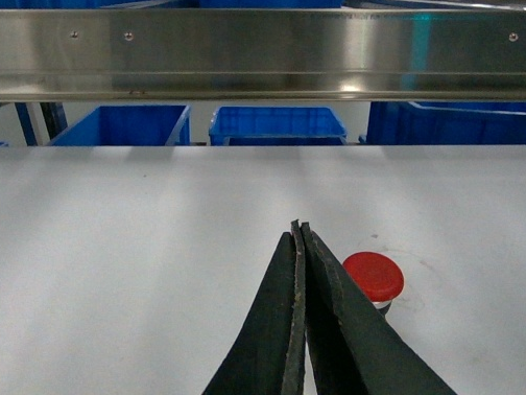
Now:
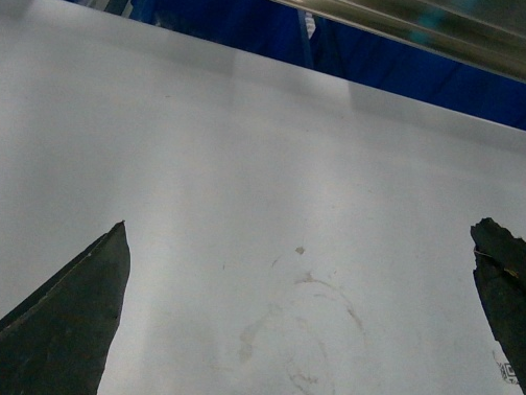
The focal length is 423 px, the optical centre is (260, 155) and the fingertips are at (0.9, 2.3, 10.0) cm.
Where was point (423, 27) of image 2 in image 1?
[405, 88]
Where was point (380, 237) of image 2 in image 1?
[430, 221]
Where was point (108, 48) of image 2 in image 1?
[221, 161]
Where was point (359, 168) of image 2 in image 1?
[403, 188]
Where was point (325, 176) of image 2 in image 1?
[379, 196]
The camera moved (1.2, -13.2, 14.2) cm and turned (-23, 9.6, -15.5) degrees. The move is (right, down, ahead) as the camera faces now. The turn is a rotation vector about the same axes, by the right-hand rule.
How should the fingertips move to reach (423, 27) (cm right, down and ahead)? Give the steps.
Same point in image 1: (405, 88)
Lens distortion: small
With the camera's turn undone = (405, 88) rotated by (23, -9.6, 15.5) degrees = (381, -60)
Disparity in y = -60 - 27 = -87 px
Pixels from centre = -60 - 155 = -215 px
Depth = (focal length · move down - pixels from centre · move ahead) / disparity = (423 · (-13.2) - (-215) · 14.2) / (-87) = (-5583.6 - (-3053)) / (-87) = -2530.6 / (-87) = 29.1 cm
Right of the camera = (x - centre x) · depth / focal length = (423 - 260) · 29.1 / 423 = 11.2 cm
Down from the camera = (y - centre y) · depth / focal length = (27 - 155) · 29.1 / 423 = -8.8 cm
From the fingertips = (right, down, depth) - fingertips = (11.2, -8.8, 29.1) - (0.9, 2.3, 10.0) = (10.3, -11.1, 19.1) cm
Is that point where the fingertips would close? no
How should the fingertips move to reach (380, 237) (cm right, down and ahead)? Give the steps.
Same point in image 1: (430, 221)
Lens distortion: small
With the camera's turn undone = (430, 221) rotated by (23, -9.6, 15.5) degrees = (352, 84)
Disparity in y = 84 - 237 = -153 px
Pixels from centre = 84 - 155 = -71 px
Depth = (focal length · move down - pixels from centre · move ahead) / disparity = (423 · (-13.2) - (-71) · 14.2) / (-153) = (-5583.6 - (-1008.2)) / (-153) = -4575.4 / (-153) = 29.9 cm
Right of the camera = (x - centre x) · depth / focal length = (380 - 260) · 29.9 / 423 = 8.5 cm
Down from the camera = (y - centre y) · depth / focal length = (237 - 155) · 29.9 / 423 = 5.8 cm
From the fingertips = (right, down, depth) - fingertips = (8.5, 5.8, 29.9) - (0.9, 2.3, 10.0) = (7.6, 3.5, 19.9) cm
Is that point where the fingertips would close? no
